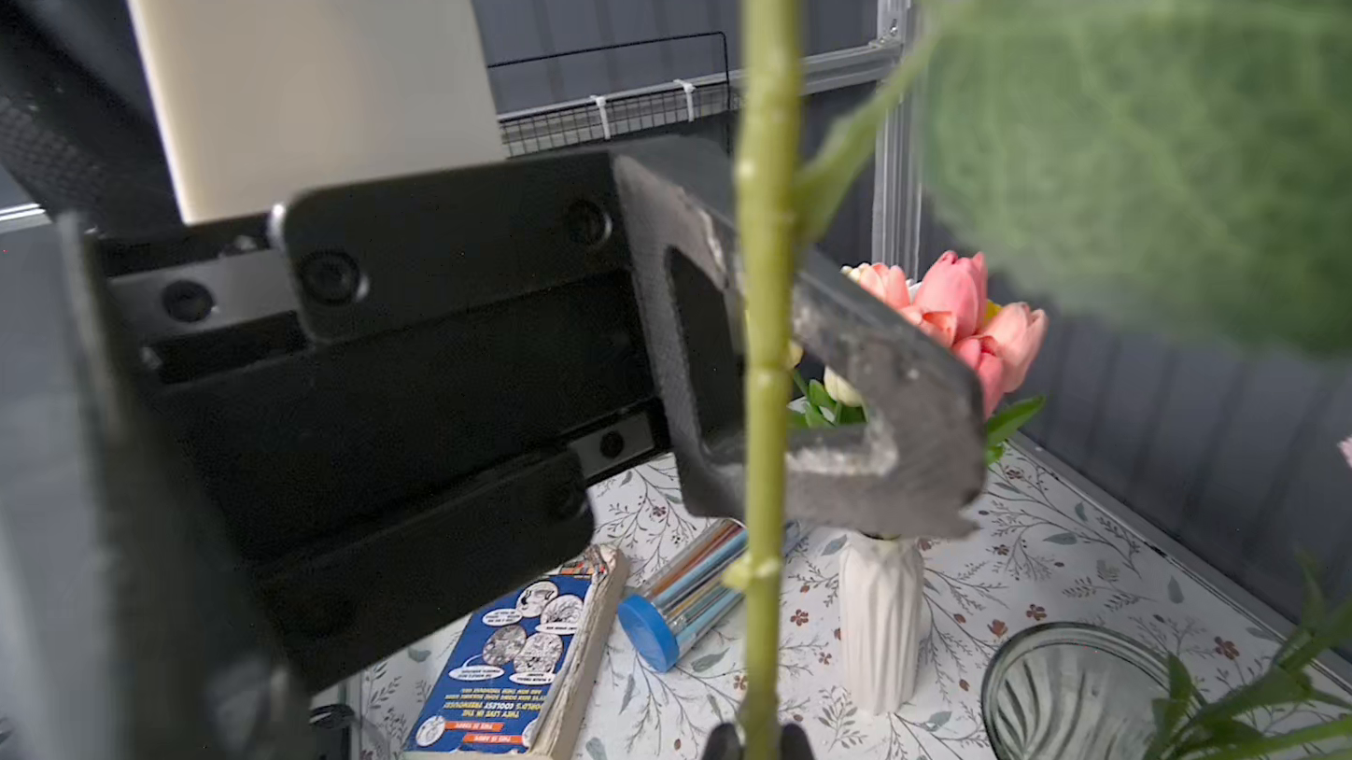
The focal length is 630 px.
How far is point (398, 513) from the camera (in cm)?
9.8
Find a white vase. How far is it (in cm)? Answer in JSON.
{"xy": [878, 564], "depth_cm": 41.8}
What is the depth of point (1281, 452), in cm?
51.3
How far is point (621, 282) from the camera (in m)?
0.110
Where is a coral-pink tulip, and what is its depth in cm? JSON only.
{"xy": [1021, 327], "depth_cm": 31.7}
